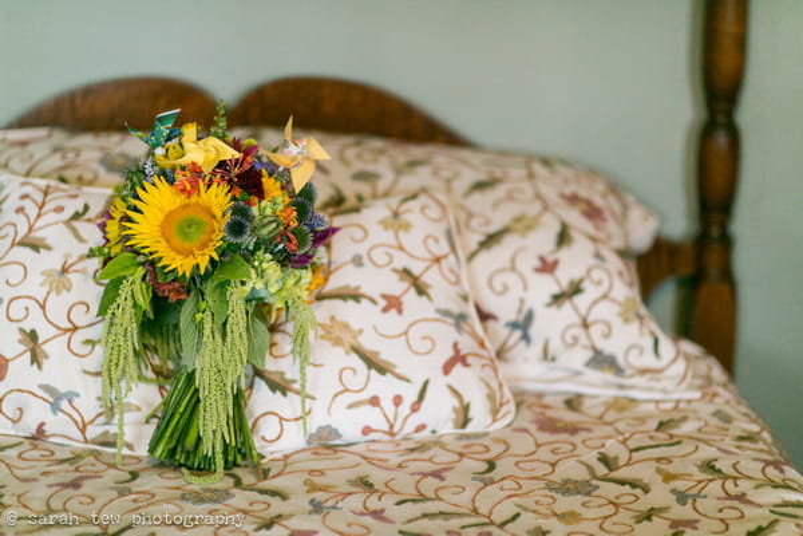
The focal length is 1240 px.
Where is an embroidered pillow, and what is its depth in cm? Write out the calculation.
Position in the image: (388, 337)
Endpoints: (345, 441), (444, 200)
Span in pixels = √((444 - 345)² + (441 - 200)²) = 261 px
Physical span ≈ 33.6 cm
Depth = focal length · physical span / span in pixels = 1240 · 33.6 / 261 = 159.6 cm
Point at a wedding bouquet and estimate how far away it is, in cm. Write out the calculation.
Position in the image: (206, 282)
Endpoints: (185, 475), (222, 110)
Span in pixels = √((222 - 185)² + (475 - 110)²) = 367 px
Physical span ≈ 42.0 cm
Depth = focal length · physical span / span in pixels = 1240 · 42.0 / 367 = 141.9 cm
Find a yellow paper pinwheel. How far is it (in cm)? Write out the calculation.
Position in the image: (196, 150)
Endpoints: (157, 154), (238, 153)
Span in pixels = √((238 - 157)² + (154 - 153)²) = 81 px
Physical span ≈ 9.2 cm
Depth = focal length · physical span / span in pixels = 1240 · 9.2 / 81 = 140.8 cm
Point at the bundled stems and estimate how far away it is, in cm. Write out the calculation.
Position in the image: (188, 434)
Endpoints: (162, 410), (257, 462)
Span in pixels = √((257 - 162)² + (462 - 410)²) = 108 px
Physical span ≈ 12.8 cm
Depth = focal length · physical span / span in pixels = 1240 · 12.8 / 108 = 147.0 cm
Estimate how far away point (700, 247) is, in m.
2.15
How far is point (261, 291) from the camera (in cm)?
144.6
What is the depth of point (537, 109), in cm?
218.5
